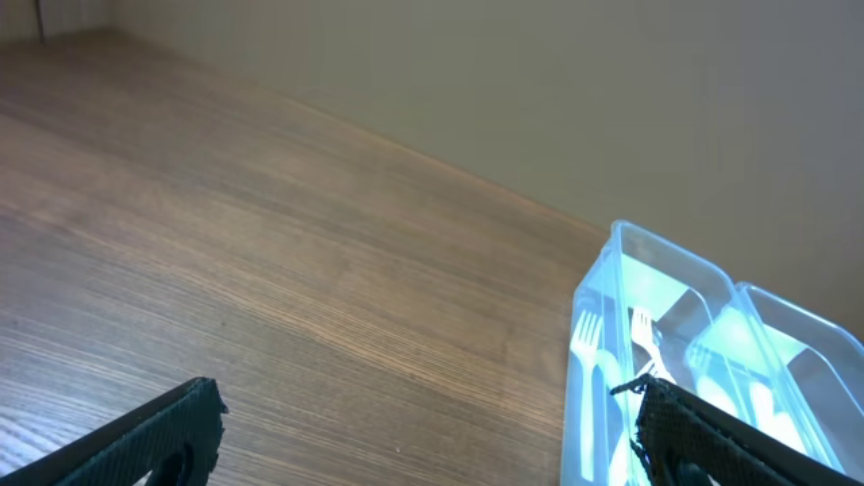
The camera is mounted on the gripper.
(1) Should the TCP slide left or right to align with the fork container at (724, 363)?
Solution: Looks like right.
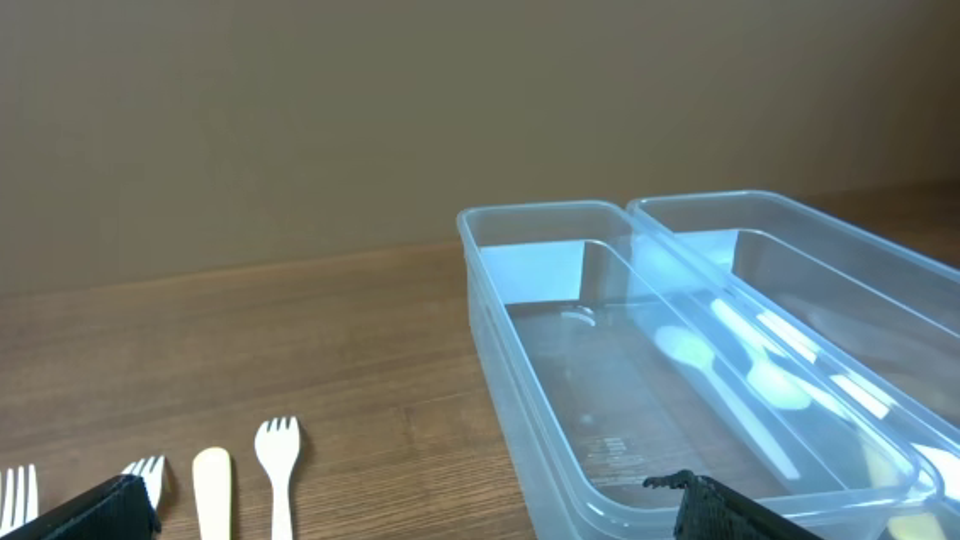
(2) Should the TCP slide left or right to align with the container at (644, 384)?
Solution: Looks like right.
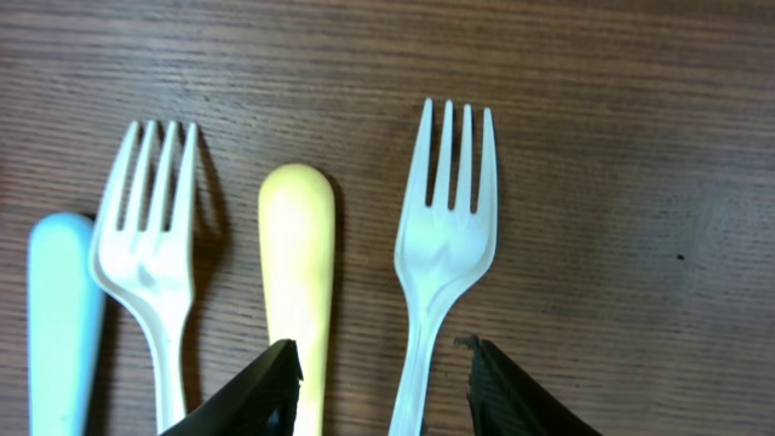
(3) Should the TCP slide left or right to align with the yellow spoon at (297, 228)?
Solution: Looks like left.
